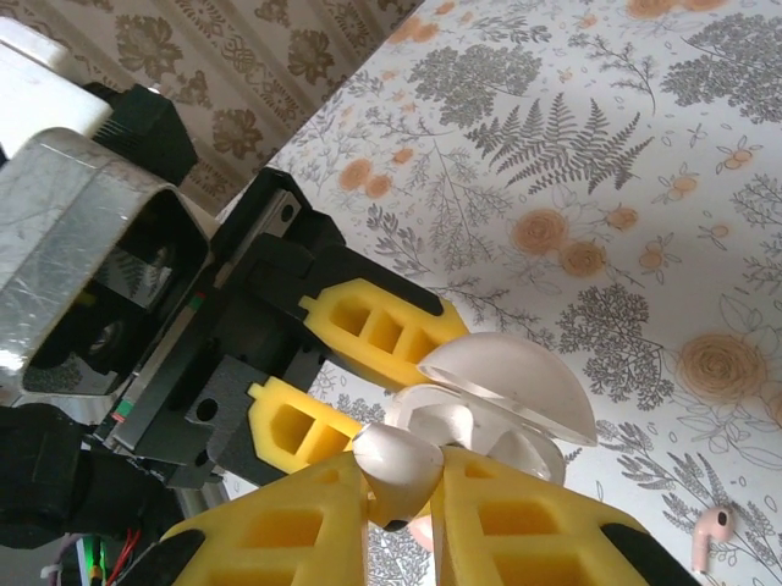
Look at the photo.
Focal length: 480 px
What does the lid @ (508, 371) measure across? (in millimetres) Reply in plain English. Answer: It's about 17 millimetres across.
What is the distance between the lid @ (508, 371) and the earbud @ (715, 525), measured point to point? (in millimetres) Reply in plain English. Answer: About 199 millimetres.
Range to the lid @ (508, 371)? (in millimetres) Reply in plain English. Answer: That's 110 millimetres.
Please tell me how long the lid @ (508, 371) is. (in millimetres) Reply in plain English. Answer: around 38 millimetres
